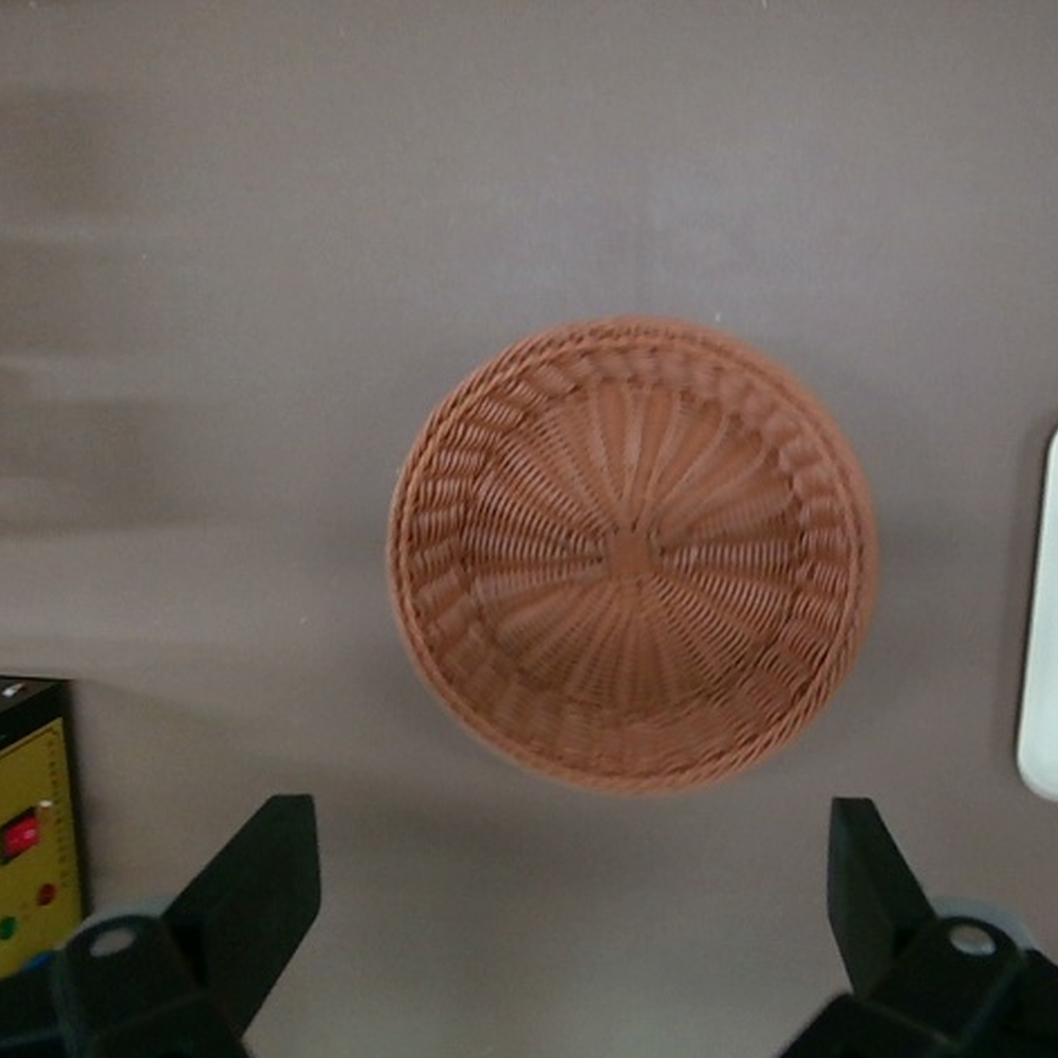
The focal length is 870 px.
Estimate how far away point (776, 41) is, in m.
0.510
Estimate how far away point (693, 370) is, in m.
0.514
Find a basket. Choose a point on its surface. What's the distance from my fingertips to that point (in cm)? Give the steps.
Where the fingertips would meet: at (580, 810), depth ~ 16.3 cm
Basket: at (635, 541), depth ~ 55.8 cm
Forward = object depth - fingertip depth = 55.8 - 16.3 = 39.5 cm
Right of the fingertips ~ 0.6 cm
Down from the fingertips ~ -4.6 cm
Straight-line distance = sqrt(forward**2 + right**2 + down**2) = sqrt(39.5**2 + 0.6**2 + (-4.6)**2) = 39.8 cm
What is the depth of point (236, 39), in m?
0.523
